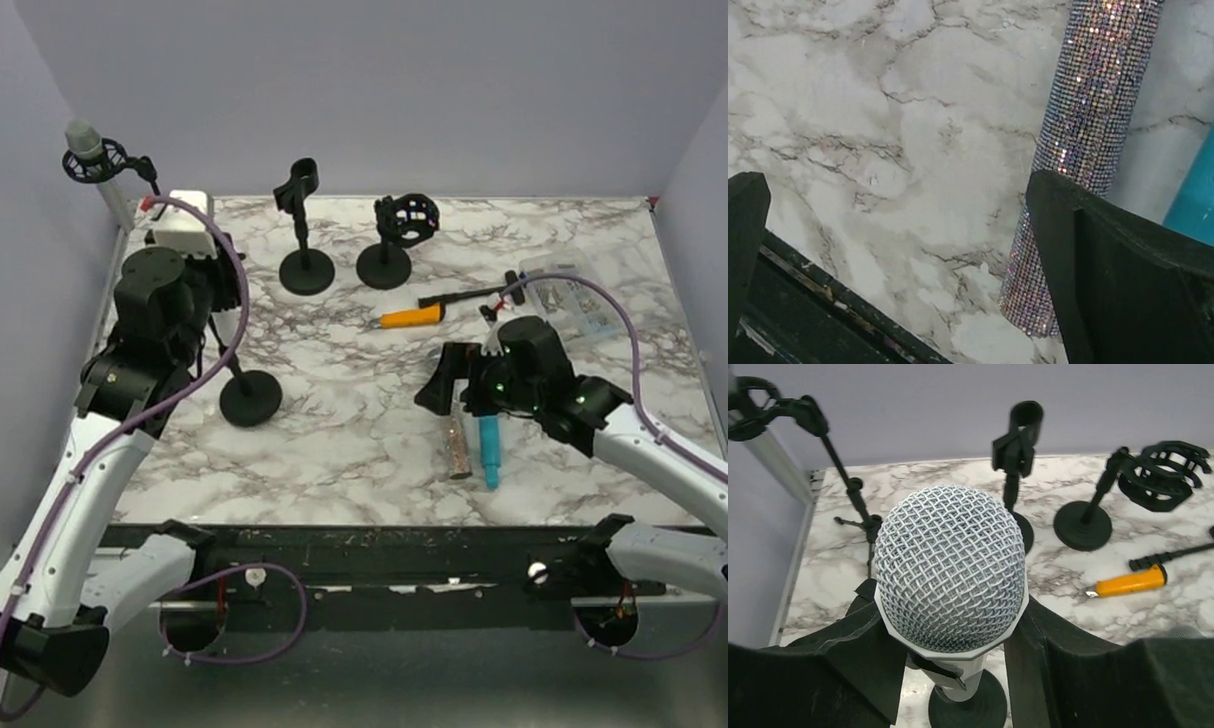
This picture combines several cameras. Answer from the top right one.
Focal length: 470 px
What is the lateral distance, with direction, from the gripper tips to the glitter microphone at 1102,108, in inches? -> 3.5in right.
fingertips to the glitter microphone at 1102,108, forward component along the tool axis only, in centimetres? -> 5.3cm.
